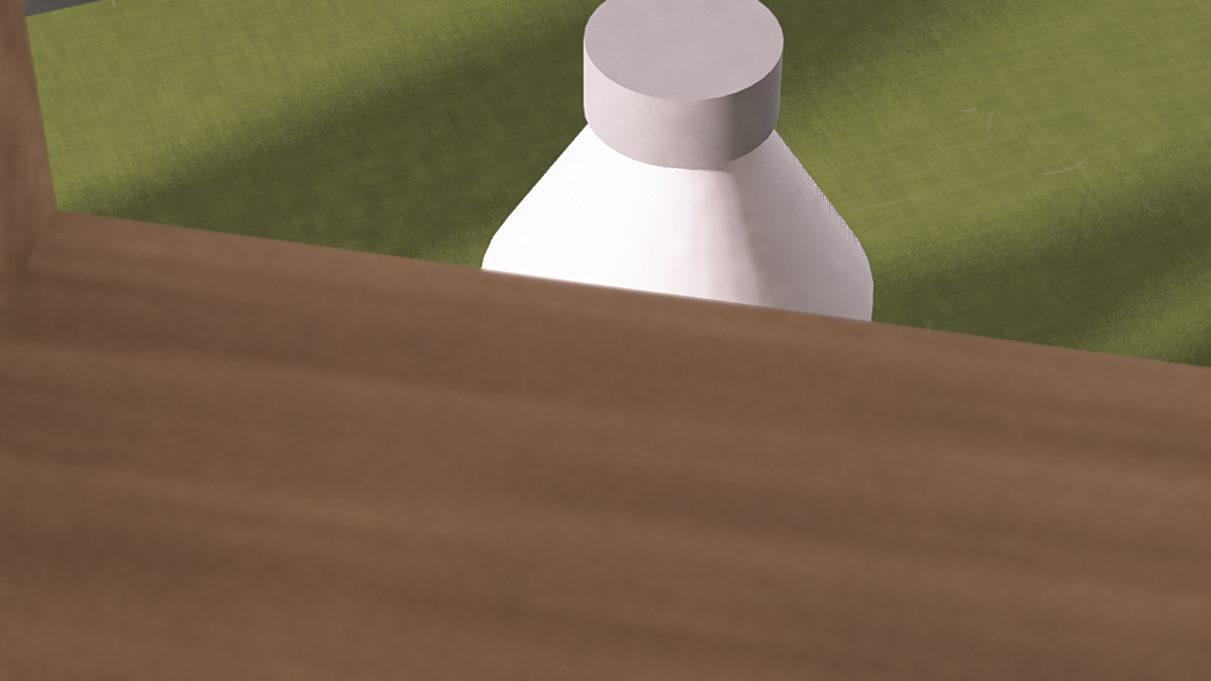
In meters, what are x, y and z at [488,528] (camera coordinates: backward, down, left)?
(-0.247, 0.016, 0.010)

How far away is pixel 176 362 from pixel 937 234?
1.322ft

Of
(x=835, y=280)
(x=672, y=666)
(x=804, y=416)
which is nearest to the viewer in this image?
(x=672, y=666)

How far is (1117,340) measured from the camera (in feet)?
2.04

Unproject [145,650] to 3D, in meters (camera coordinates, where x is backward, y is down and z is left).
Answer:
(-0.237, 0.025, 0.038)

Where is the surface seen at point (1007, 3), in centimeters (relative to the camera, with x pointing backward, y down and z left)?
(-71.0, -8.3, -9.9)

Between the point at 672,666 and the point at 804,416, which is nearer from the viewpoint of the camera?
the point at 672,666

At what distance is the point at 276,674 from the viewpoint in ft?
0.77

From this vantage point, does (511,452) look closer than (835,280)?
Yes

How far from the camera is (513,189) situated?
658 millimetres

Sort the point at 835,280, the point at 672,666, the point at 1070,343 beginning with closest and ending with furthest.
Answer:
the point at 672,666
the point at 835,280
the point at 1070,343

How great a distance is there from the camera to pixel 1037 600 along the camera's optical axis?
241 mm

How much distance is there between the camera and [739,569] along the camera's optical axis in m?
0.24

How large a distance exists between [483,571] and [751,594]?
0.02 meters

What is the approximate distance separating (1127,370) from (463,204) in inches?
15.82

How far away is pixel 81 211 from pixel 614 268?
0.24 metres

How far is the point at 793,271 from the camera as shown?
446mm

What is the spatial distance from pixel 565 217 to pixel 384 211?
0.21 metres

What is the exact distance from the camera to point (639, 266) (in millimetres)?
439

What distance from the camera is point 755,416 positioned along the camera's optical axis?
0.843 feet

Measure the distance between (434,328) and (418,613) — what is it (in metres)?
0.04

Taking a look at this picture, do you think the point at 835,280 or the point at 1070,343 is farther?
the point at 1070,343

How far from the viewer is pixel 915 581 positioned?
0.24m
